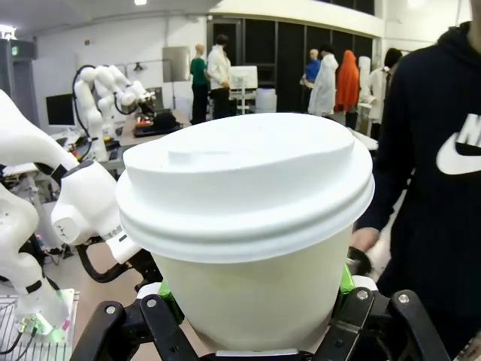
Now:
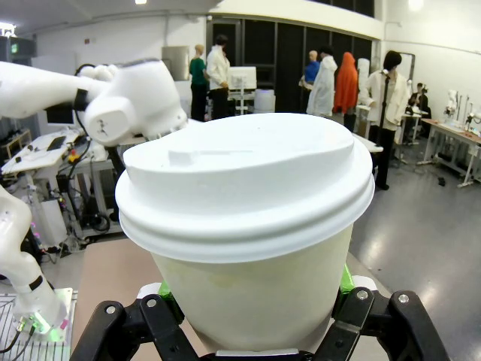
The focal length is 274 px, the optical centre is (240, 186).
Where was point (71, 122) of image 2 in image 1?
[73, 123]
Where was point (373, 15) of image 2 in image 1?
[373, 13]
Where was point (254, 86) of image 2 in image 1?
[255, 86]
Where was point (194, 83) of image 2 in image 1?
[195, 83]
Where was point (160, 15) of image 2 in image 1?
[160, 15]
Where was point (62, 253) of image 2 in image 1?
[65, 255]
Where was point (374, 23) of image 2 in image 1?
[375, 21]
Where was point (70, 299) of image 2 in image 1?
[72, 300]
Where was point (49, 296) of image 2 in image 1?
[50, 297]
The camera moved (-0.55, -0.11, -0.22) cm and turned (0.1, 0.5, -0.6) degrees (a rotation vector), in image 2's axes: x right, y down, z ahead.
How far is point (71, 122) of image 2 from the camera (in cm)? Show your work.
Match in image 1: (73, 123)
Lens distortion: too large to triangulate
Depth ≈ 241.3 cm
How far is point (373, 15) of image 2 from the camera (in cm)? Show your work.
Match in image 1: (373, 13)
Lens distortion: too large to triangulate
Depth ≈ 622.1 cm
